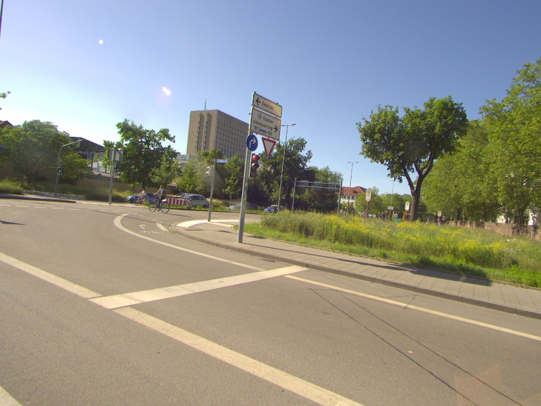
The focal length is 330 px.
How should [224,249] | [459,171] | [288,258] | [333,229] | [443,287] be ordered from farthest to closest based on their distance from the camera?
1. [459,171]
2. [333,229]
3. [224,249]
4. [288,258]
5. [443,287]

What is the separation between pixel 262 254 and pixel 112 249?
4263 millimetres

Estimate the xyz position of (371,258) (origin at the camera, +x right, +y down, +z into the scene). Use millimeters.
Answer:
(3519, 1852, 11487)

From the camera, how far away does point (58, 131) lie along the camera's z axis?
45213mm

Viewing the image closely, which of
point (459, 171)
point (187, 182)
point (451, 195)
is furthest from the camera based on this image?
point (187, 182)

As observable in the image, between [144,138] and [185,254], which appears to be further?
[144,138]

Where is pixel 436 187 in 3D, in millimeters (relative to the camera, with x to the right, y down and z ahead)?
(25636, -2209, 50992)

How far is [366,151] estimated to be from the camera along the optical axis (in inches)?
1043

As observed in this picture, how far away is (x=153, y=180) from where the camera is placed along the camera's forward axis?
45930 millimetres

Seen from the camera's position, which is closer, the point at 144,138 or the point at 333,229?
the point at 333,229

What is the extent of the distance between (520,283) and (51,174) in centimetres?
5965

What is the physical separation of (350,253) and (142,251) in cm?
703

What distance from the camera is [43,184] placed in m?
44.2

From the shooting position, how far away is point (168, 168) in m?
55.2

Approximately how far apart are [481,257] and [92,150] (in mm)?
78958

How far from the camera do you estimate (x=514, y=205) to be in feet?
135

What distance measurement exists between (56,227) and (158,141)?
46926mm

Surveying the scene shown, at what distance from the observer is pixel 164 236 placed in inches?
501

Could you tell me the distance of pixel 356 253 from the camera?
1198 centimetres

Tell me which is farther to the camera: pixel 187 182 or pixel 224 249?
pixel 187 182

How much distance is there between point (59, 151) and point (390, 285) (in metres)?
42.0

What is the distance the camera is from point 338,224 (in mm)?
14541

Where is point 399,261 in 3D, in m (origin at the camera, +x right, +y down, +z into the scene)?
(4.36, 1.89, 11.16)
